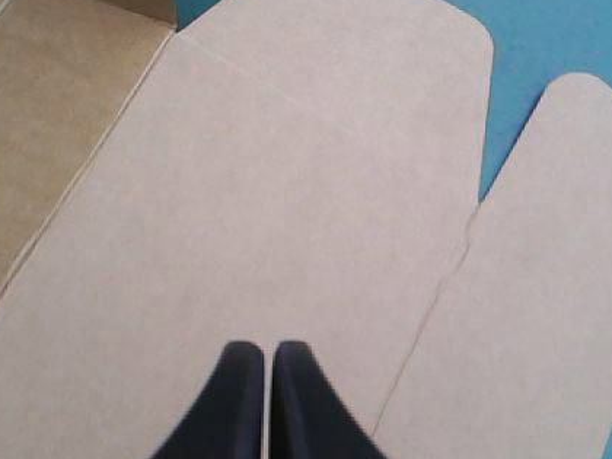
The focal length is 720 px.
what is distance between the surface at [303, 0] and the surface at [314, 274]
15.5 cm
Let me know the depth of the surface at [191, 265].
35.6 cm
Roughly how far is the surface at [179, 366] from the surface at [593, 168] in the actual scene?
23.9 cm
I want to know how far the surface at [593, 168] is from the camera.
39.4 cm
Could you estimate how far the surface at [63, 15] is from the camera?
38.2 cm
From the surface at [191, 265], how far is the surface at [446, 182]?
14.0 cm
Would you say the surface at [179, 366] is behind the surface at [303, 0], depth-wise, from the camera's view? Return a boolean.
false
